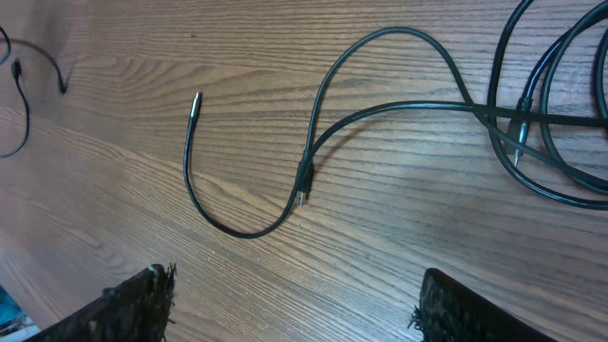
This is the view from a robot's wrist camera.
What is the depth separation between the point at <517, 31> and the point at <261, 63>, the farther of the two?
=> Approximately 10.6 cm.
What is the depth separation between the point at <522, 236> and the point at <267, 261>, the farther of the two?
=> Approximately 11.0 cm.
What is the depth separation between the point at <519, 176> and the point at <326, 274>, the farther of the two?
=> Approximately 9.3 cm.
